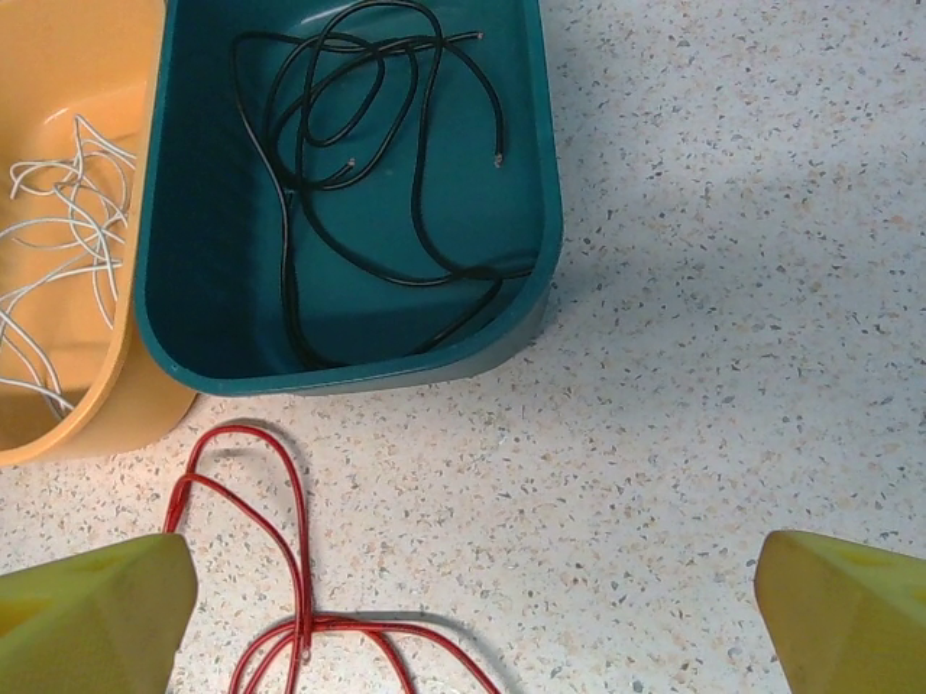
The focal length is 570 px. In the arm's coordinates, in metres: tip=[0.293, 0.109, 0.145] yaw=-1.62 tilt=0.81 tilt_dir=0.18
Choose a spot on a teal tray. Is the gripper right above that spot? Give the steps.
Teal tray: pixel (207, 281)
Spot straight below the gripper: (556, 549)
Error right in the image ≈ -0.140 m
Error up in the image ≈ 0.112 m
Image right, in the arm's axes = (cos(yaw), sin(yaw)) = (cos(-1.62), sin(-1.62)) = (-0.049, -0.999)
Image up, in the arm's axes = (-sin(yaw), cos(yaw)) = (0.999, -0.049)
Move = error right × image right + error up × image up = -0.140 × (-0.049, -0.999) + 0.112 × (0.999, -0.049) = (0.119, 0.134) m
Target = tip + move = (0.293, 0.109) + (0.119, 0.134) = (0.412, 0.243) m
Distance to move = √(0.119² + 0.134²) = 0.179 m
Lined up (within 0.02 m)? 0.179 ≥ 0.02, so no
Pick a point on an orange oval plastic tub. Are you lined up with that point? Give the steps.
Orange oval plastic tub: pixel (75, 58)
Spot straight below the gripper: (556, 549)
Error right in the image ≈ -0.248 m
Error up in the image ≈ 0.264 m
Image right, in the arm's axes = (cos(yaw), sin(yaw)) = (cos(-1.62), sin(-1.62)) = (-0.049, -0.999)
Image up, in the arm's axes = (-sin(yaw), cos(yaw)) = (0.999, -0.049)
Move = error right × image right + error up × image up = -0.248 × (-0.049, -0.999) + 0.264 × (0.999, -0.049) = (0.276, 0.235) m
Target = tip + move = (0.293, 0.109) + (0.276, 0.235) = (0.569, 0.344) m
Distance to move = √(0.276² + 0.235²) = 0.362 m
Lined up (within 0.02 m)? 0.362 ≥ 0.02, so no
